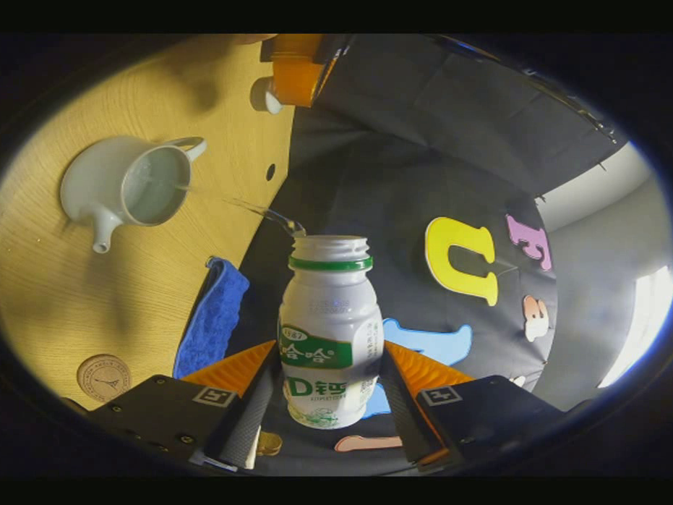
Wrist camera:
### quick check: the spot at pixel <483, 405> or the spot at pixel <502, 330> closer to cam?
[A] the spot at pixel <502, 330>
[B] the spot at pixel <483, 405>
B

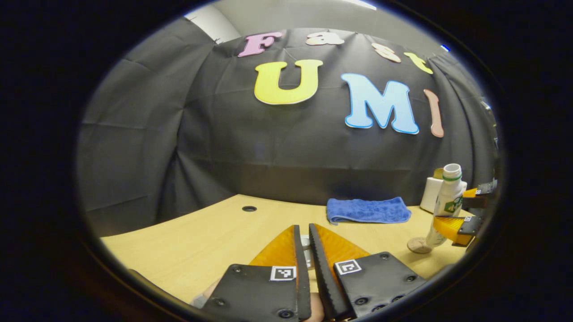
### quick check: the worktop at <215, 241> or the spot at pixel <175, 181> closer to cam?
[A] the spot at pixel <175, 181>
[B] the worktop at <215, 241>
B

